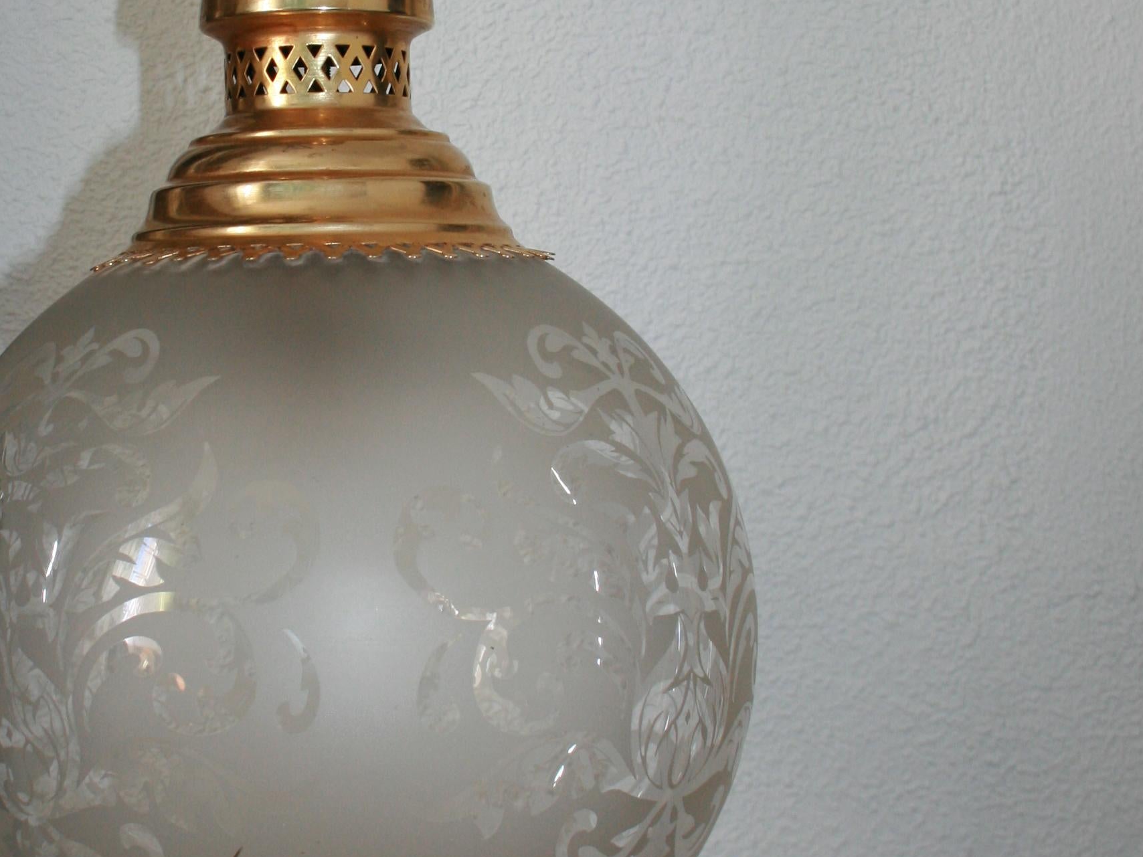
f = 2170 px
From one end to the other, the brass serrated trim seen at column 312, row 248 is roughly 0.162 m.
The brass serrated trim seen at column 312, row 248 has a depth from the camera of 0.741 m.
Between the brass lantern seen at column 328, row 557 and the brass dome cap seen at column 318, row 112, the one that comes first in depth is the brass lantern.
